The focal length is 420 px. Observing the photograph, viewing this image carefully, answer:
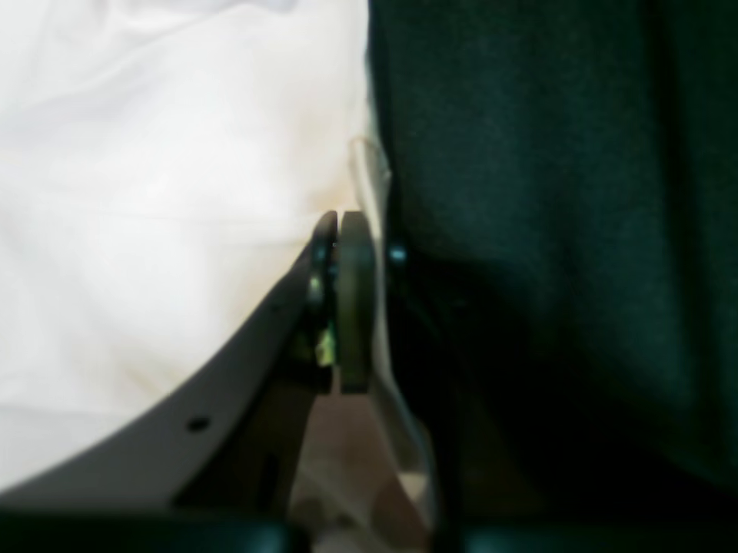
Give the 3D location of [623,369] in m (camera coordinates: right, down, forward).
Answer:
(0.072, 0.026, 0.119)

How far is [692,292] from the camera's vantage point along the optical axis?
4.42 inches

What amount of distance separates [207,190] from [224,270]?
2.7 centimetres

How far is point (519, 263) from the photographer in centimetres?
12.0

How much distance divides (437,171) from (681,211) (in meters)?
0.065

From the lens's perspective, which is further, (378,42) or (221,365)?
(378,42)

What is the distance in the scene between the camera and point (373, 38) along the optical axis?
0.401 feet

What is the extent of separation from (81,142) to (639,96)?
0.175 m

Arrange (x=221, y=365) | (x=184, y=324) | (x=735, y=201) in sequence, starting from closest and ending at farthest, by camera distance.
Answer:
(x=221, y=365)
(x=735, y=201)
(x=184, y=324)

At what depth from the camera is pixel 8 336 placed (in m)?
0.161

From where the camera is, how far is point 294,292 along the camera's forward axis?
8.9 cm

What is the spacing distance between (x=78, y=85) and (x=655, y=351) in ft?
0.661

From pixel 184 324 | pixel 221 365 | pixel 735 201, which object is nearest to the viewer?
pixel 221 365

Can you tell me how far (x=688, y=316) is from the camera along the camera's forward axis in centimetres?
11.3

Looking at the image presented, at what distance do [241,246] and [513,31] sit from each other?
10.3cm

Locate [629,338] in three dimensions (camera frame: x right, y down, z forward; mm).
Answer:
(73, 17, 117)

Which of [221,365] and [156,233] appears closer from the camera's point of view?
[221,365]

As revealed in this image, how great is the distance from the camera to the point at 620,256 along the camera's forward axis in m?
0.114

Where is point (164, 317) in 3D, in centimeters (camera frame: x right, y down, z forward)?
(-7.2, 1.5, 14.9)

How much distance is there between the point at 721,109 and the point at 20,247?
22.7 cm

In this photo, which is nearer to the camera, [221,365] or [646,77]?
[221,365]

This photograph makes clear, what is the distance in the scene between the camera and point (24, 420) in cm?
16.4

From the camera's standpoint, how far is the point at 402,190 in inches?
4.62
